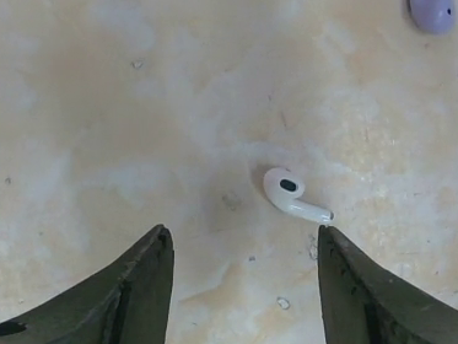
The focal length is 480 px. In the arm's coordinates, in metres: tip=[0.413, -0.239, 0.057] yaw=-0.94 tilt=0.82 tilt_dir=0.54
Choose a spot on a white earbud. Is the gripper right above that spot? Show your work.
White earbud: pixel (292, 193)
Where the gripper would land: (238, 221)
Error right in the picture ≈ 0.022 m
Error up in the picture ≈ 0.011 m
Picture right, in the arm's axes = (cos(yaw), sin(yaw)) = (cos(-0.94), sin(-0.94)) = (0.590, -0.808)
Picture up, in the arm's axes = (-sin(yaw), cos(yaw)) = (0.808, 0.590)
Move = error right × picture right + error up × picture up = 0.022 × (0.590, -0.808) + 0.011 × (0.808, 0.590) = (0.022, -0.011) m
Goal = tip + move = (0.413, -0.239) + (0.022, -0.011) = (0.435, -0.250) m
Distance to move = √(0.022² + (-0.011)²) = 0.025 m
Lined up (within 0.02 m)? 0.025 ≥ 0.02, so no
